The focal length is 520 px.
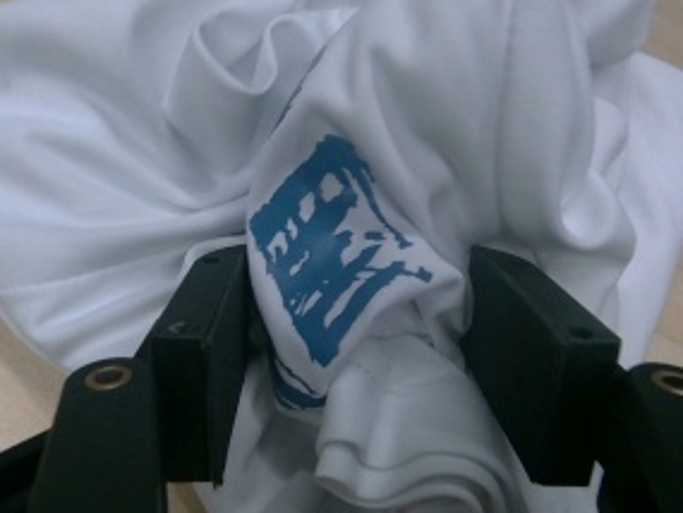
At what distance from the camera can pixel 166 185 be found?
3.86 inches

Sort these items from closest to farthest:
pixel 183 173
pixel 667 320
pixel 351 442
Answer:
pixel 351 442
pixel 183 173
pixel 667 320

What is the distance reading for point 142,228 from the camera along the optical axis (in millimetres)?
93

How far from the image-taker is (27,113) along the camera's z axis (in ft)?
0.312

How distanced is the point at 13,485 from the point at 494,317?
0.068 meters

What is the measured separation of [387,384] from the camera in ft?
0.270

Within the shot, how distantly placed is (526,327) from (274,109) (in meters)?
0.059

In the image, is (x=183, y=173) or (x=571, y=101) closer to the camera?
(x=571, y=101)

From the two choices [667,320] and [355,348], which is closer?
[355,348]

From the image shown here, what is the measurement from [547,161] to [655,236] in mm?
51

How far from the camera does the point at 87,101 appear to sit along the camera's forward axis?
98 mm

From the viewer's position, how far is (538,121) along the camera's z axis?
3.06 inches

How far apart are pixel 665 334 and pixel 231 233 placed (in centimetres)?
11.6

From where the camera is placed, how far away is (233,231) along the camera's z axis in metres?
0.099

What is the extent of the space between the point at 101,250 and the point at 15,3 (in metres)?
0.051

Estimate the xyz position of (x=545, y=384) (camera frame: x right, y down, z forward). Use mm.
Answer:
(26, 17, 70)

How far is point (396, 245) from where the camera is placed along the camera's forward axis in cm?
8.1

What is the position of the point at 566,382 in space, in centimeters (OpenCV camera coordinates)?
(2.8, 1.6, 6.7)

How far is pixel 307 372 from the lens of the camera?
0.081 meters

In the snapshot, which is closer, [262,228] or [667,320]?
[262,228]

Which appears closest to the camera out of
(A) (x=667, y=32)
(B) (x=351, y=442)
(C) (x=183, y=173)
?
(B) (x=351, y=442)

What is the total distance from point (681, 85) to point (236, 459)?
13.7 centimetres

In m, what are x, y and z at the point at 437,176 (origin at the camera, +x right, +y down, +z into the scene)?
(0.015, -0.013, 0.083)
